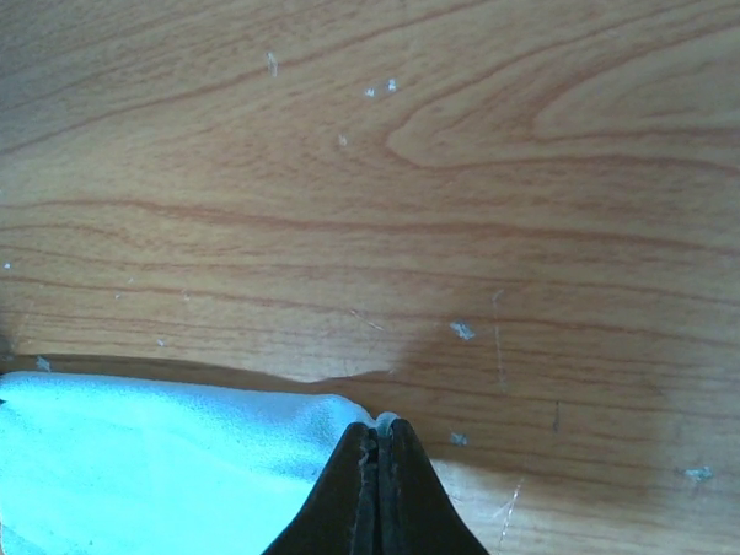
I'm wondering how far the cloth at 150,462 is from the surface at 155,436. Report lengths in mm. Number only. 8
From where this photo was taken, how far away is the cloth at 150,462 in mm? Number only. 123
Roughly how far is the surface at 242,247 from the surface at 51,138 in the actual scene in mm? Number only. 58
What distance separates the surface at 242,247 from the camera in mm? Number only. 105
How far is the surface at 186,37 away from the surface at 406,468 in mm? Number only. 94
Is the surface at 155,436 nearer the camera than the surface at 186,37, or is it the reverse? surface at 186,37
